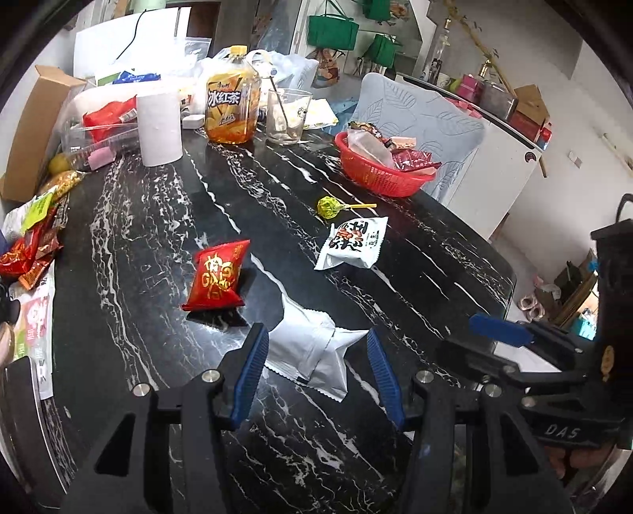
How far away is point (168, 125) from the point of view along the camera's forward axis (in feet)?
0.912

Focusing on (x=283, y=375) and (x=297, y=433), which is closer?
(x=297, y=433)

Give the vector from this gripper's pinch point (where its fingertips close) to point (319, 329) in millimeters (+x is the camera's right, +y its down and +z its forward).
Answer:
(3, 5, 22)

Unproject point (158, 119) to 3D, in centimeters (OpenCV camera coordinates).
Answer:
(-23.7, -22.4, 25.8)

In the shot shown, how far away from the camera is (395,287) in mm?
237

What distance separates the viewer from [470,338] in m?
0.211

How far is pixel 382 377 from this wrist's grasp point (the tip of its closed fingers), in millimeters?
54

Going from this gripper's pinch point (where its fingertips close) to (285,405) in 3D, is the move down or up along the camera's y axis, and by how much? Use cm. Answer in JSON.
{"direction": "down", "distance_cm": 5.9}

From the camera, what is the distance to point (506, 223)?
197.8 cm

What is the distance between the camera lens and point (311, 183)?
1.119 feet

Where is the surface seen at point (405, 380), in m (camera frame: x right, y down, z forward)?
(0.031, 0.039, 0.073)

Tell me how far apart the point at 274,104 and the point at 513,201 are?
5.065 ft

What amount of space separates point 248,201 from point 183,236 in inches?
3.71

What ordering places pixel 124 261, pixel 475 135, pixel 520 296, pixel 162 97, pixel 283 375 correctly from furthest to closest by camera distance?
1. pixel 520 296
2. pixel 475 135
3. pixel 162 97
4. pixel 124 261
5. pixel 283 375

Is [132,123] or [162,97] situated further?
[132,123]

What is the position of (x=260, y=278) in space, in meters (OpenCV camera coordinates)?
(-0.049, 0.010, 0.213)

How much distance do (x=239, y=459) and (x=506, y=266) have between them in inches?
17.56

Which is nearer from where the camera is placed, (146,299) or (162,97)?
(146,299)

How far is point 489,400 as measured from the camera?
5.5 centimetres

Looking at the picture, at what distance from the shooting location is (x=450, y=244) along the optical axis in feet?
1.036

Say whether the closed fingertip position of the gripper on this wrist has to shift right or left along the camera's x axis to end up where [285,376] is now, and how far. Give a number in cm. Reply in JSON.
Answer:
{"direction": "left", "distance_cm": 2.1}

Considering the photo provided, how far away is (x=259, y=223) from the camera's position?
26.0 cm

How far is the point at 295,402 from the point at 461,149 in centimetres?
69.8

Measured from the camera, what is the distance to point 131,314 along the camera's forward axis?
15.8 cm

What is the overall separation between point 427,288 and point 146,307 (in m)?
0.275

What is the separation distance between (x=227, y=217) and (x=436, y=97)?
0.740m

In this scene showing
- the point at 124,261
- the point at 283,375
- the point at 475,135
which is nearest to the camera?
the point at 283,375
